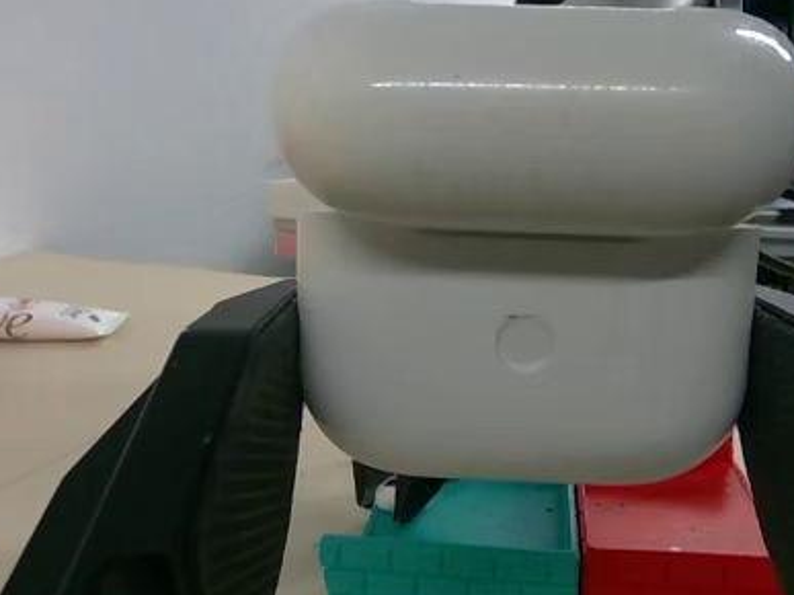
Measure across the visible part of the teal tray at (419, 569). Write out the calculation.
Actual size ≈ 7.3 cm
Opposite edges: (322, 565), (578, 576)
Size in the image = √((578 − 322)² + (576 − 565)²) = 256 px
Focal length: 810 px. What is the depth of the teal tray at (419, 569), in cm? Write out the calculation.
Depth = focal length × actual size / size in the image = 810 × 7.3 / 256 = 23.1 cm
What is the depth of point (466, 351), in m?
0.085
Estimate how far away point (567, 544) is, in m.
0.248
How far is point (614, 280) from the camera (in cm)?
8.3
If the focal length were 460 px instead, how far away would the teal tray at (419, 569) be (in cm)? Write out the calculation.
Depth = focal length × actual size / size in the image = 460 × 7.3 / 256 = 13.1 cm
